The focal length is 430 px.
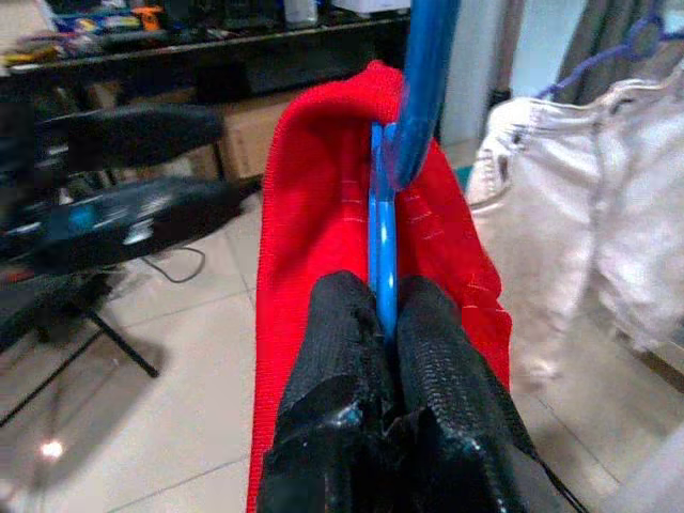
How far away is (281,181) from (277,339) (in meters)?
0.045

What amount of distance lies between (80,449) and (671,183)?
1.176 m

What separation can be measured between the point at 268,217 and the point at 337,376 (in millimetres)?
74

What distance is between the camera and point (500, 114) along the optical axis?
439 mm

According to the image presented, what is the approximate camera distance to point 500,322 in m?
0.136

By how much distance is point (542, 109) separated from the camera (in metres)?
0.430

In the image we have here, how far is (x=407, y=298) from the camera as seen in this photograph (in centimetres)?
8.7

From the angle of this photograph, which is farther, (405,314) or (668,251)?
(668,251)

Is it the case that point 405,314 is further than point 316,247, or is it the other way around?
point 316,247

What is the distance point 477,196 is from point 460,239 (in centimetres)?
35.8

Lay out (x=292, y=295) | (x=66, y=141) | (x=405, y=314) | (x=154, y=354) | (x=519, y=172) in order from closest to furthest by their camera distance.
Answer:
(x=405, y=314) → (x=292, y=295) → (x=66, y=141) → (x=519, y=172) → (x=154, y=354)

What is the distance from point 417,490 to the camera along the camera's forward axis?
57 millimetres

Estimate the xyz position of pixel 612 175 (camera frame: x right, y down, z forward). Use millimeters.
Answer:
(293, -84, 463)

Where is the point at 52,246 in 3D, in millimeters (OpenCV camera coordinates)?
(-92, -2, 137)

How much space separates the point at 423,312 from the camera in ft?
0.257

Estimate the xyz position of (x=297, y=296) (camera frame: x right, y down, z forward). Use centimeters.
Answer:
(-1.3, 1.2, 12.4)

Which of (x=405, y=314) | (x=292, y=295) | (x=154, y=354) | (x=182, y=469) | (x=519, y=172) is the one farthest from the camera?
(x=154, y=354)

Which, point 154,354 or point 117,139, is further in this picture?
point 154,354

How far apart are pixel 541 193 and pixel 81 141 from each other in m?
0.449

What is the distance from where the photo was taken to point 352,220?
0.432 feet

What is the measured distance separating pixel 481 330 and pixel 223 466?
91.1 cm

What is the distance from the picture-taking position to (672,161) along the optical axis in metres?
0.446

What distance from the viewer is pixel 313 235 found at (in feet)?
0.429
